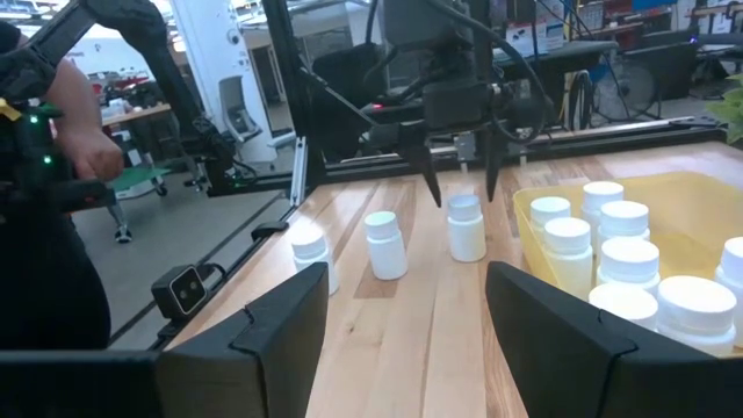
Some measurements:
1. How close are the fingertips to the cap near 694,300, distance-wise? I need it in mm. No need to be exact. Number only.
210
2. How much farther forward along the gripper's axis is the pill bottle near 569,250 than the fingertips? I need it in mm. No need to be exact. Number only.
184
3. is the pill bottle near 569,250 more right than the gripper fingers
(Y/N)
Y
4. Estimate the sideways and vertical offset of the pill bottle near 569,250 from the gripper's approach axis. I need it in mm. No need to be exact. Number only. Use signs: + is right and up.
[151, -84]
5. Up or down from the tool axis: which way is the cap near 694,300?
down
